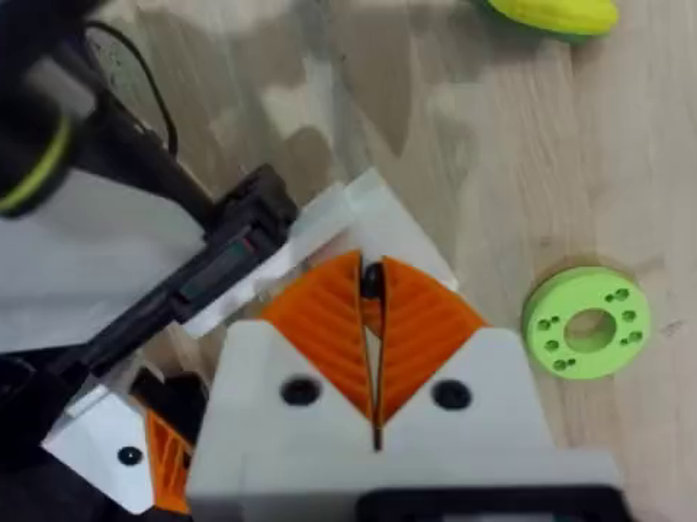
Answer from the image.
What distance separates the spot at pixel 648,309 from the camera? 37.4 cm from the camera.
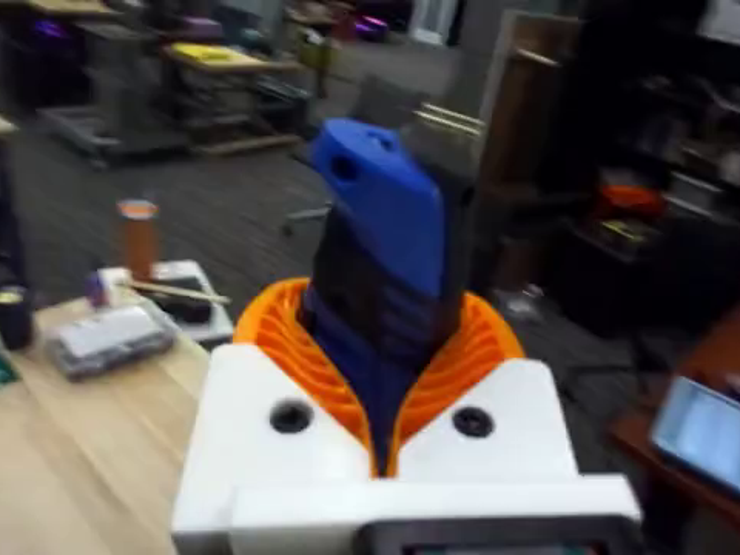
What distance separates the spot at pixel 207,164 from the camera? 452.7 cm from the camera.
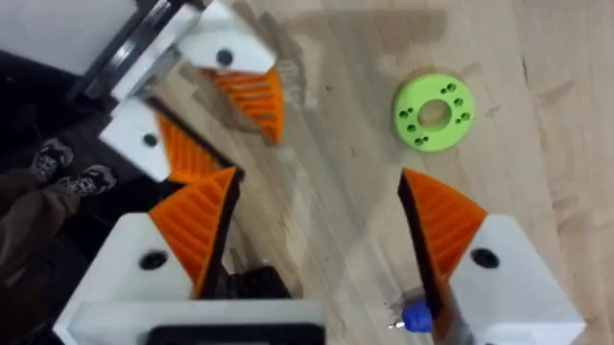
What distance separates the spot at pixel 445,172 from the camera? 44.2 cm from the camera.
